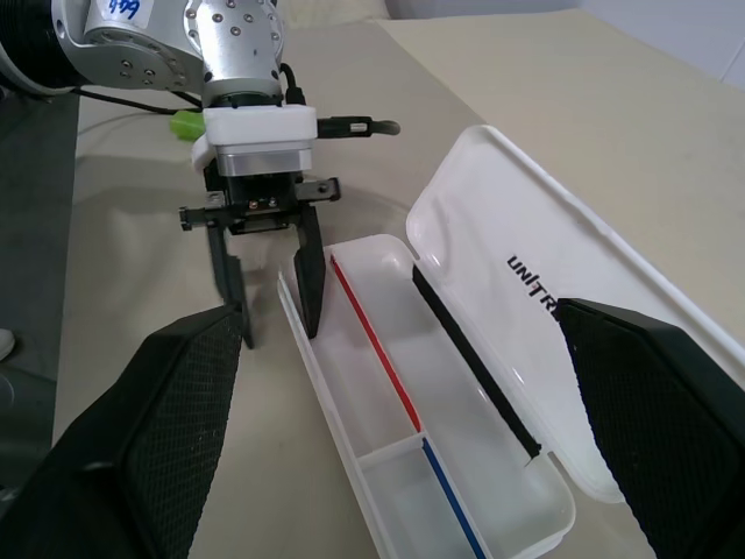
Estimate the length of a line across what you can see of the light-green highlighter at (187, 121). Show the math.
Actual size ≈ 2.6 cm
Opposite edges: (186, 140), (189, 111)
Apparent size = √((189 - 186)² + (140 - 111)²) = 29 px
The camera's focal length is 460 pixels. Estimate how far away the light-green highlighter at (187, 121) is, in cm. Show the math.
Distance = focal length × actual size / apparent size = 460 × 2.6 / 29 = 41.2 cm
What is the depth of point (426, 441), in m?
0.23
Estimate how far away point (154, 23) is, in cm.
23.2
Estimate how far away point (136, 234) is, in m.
0.33
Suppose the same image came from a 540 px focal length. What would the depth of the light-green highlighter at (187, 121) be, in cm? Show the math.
Distance = focal length × actual size / apparent size = 540 × 2.6 / 29 = 48.4 cm
